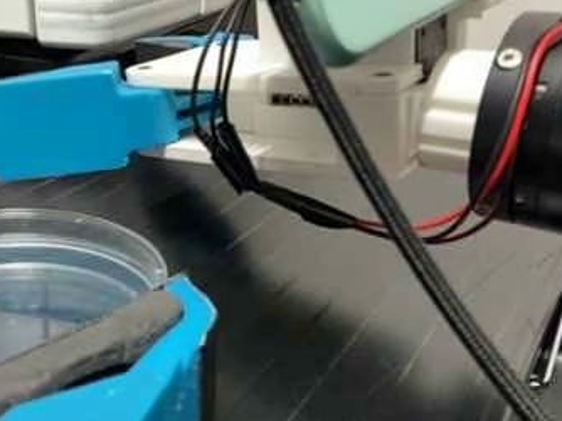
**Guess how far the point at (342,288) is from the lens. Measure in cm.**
About 24 cm from the camera.

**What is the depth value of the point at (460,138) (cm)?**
The point at (460,138) sits about 20 cm away.

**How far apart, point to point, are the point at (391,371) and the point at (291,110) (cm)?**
Estimated: 7 cm.

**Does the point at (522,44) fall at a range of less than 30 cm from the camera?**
Yes.

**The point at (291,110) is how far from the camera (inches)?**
Depth: 8 in.

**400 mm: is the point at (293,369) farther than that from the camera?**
No.

